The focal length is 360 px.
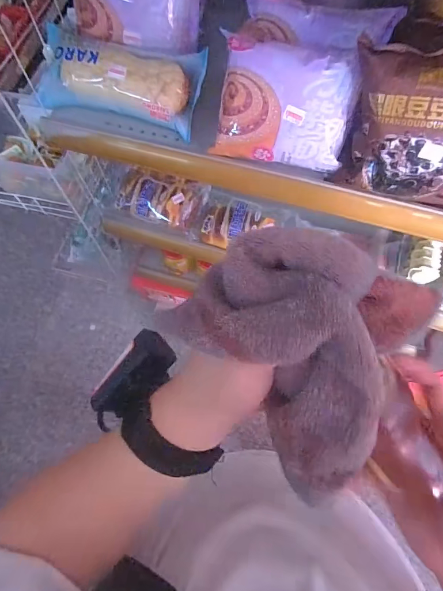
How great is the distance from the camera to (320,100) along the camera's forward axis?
1.249 feet

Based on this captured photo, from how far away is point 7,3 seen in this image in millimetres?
382

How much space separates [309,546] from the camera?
28.4cm

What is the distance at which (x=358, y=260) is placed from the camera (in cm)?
17.7

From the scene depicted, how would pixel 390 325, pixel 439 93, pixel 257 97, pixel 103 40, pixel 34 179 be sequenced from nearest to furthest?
1. pixel 390 325
2. pixel 439 93
3. pixel 257 97
4. pixel 103 40
5. pixel 34 179

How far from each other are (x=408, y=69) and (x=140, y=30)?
329 mm

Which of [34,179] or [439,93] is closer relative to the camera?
[439,93]

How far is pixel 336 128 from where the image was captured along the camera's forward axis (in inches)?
15.61

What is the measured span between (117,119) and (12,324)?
1240mm

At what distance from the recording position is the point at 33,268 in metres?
1.495

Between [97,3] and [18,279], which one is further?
[18,279]

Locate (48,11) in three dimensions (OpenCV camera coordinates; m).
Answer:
(-0.225, -0.368, 0.440)

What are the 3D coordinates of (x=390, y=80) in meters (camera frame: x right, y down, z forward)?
(0.163, -0.207, 0.333)

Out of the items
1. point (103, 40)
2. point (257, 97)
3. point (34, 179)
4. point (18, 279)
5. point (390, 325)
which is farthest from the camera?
point (18, 279)

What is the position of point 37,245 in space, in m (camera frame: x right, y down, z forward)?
(-0.776, -0.214, 1.501)

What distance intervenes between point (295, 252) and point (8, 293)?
1620mm

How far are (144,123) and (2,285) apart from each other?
134.5 cm

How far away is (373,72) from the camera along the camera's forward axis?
1.107 feet

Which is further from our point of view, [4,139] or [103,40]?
[4,139]

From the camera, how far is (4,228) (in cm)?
153.0

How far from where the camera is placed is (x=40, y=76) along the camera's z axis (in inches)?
18.35

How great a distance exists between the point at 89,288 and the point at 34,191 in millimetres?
889

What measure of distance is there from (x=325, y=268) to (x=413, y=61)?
0.281 m
